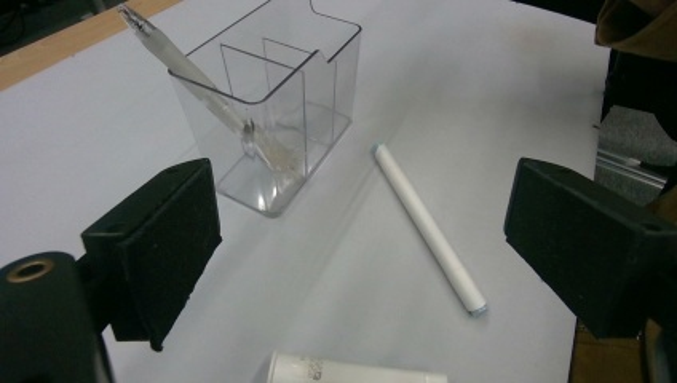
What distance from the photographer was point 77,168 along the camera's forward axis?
0.271 metres

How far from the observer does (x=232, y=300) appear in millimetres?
212

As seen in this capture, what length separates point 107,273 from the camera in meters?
0.062

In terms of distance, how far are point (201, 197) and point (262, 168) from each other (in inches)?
5.00

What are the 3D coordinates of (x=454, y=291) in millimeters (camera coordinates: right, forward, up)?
(74, 221, -64)

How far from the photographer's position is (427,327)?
206 millimetres

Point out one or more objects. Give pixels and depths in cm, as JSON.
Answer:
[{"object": "organizer", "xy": [320, 72], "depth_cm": 21.4}]

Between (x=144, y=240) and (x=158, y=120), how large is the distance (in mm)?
284

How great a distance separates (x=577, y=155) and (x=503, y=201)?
9.8 cm

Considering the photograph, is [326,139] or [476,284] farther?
[326,139]

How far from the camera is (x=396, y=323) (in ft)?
0.679

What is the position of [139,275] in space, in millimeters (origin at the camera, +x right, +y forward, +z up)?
(-37, 64, -16)

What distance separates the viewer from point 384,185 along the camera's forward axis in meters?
0.272

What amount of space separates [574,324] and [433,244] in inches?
3.74

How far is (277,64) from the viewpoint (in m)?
0.200

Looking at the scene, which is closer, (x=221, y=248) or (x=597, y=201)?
(x=597, y=201)

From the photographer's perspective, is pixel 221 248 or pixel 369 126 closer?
pixel 221 248

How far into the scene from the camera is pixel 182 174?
84mm
